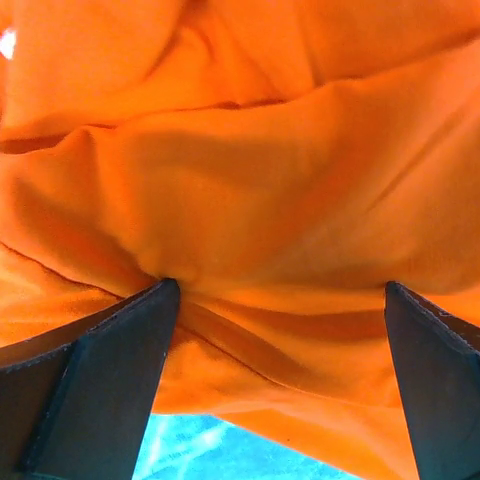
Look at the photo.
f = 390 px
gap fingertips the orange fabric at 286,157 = 52 mm.
